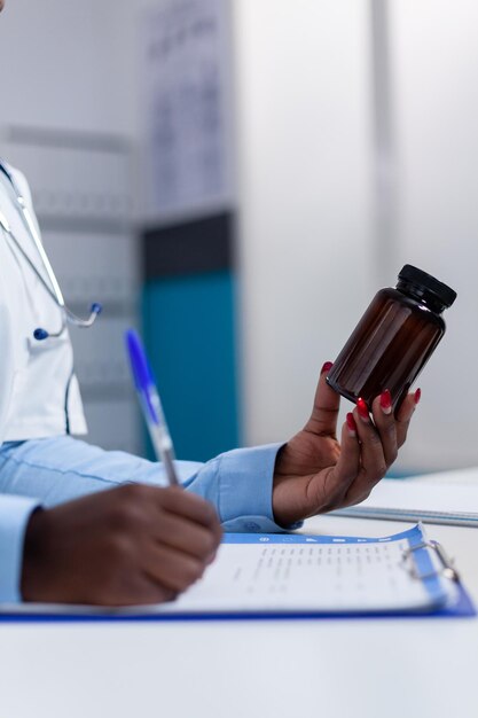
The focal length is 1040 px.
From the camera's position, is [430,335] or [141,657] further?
[430,335]

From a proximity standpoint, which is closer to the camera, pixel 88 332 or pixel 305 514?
pixel 305 514

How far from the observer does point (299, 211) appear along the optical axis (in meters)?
2.77

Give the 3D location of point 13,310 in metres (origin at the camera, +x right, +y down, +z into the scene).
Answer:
(-0.22, -0.05, 1.04)

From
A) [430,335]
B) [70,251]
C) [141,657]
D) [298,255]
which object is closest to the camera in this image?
[141,657]

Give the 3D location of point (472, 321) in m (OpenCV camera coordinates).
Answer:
(0.49, -0.08, 2.19)

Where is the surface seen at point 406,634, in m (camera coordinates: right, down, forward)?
(0.09, 0.14, 0.53)

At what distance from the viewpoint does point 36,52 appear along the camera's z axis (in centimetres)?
333

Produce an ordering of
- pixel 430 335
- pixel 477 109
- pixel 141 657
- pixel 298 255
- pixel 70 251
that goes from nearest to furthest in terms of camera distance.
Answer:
pixel 141 657 < pixel 430 335 < pixel 477 109 < pixel 298 255 < pixel 70 251

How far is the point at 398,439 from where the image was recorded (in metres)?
0.86

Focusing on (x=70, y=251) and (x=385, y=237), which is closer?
(x=385, y=237)

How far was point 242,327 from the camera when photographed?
9.85 ft

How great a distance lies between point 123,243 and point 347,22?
117cm

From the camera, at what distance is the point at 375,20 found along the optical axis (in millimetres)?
2498

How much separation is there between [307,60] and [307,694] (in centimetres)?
248

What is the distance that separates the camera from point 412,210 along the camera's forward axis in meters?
2.40

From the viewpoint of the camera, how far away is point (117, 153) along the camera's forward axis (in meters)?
3.46

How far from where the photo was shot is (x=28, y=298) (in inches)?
42.9

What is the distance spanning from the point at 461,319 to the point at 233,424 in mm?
1010

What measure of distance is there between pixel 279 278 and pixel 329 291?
0.22 m

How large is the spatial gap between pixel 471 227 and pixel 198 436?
4.11 ft

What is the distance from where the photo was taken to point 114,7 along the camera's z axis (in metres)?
3.50
